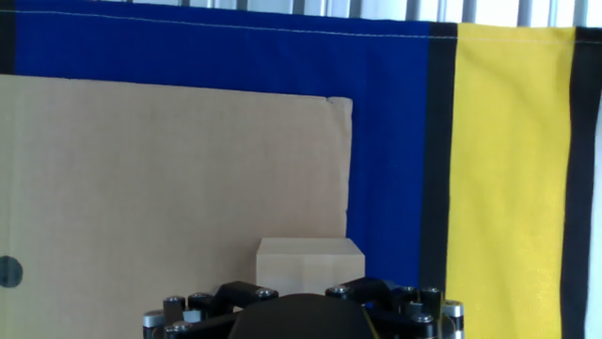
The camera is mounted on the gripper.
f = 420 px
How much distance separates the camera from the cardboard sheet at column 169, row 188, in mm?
292 millimetres.
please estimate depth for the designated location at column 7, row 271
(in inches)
11.4 inches.
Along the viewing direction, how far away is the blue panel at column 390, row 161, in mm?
297 millimetres.
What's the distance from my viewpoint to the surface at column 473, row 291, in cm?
30.1 centimetres.
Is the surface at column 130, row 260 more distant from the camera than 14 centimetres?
Yes.
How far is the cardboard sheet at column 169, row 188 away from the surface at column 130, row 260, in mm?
56 millimetres.
